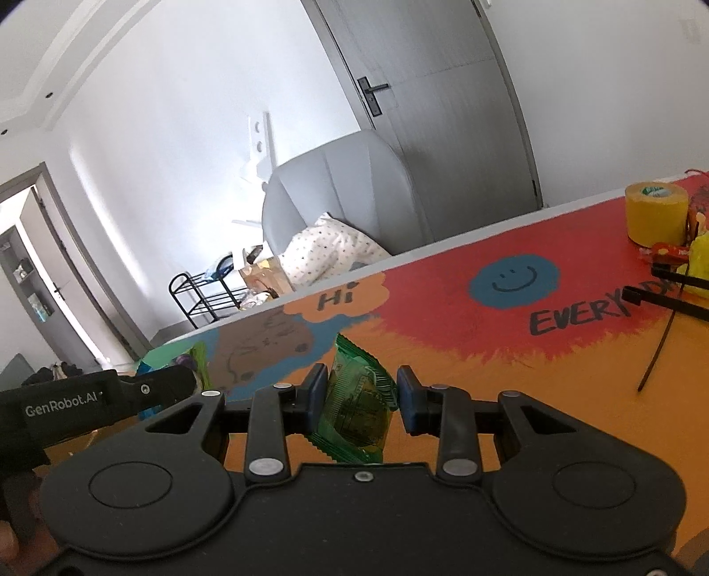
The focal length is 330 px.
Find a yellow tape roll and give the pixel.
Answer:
(656,215)

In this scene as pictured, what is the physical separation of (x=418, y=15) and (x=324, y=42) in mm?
526

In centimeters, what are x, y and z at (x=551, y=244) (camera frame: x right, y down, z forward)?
(21.3, -5.5, 33.3)

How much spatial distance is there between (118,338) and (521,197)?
3422 mm

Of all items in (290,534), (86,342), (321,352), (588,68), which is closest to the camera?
(290,534)

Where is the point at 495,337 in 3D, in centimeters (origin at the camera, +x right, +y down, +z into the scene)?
(11.0, 3.7, 26.1)

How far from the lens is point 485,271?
13.60 inches

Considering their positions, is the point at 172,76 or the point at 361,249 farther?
the point at 172,76

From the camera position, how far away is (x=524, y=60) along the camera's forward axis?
3.662ft

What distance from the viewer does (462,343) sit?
27.2cm

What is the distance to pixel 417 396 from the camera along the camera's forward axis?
99mm

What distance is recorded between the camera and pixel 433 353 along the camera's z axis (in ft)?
0.907

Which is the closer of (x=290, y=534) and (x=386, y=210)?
(x=290, y=534)

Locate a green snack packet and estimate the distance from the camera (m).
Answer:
[357,406], 0.126 m

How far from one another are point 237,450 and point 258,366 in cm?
13.0

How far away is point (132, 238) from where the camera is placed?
2.173 meters

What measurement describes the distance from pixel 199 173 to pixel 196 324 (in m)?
1.192

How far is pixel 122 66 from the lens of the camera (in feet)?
4.699

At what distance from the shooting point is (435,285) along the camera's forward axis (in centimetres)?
36.3
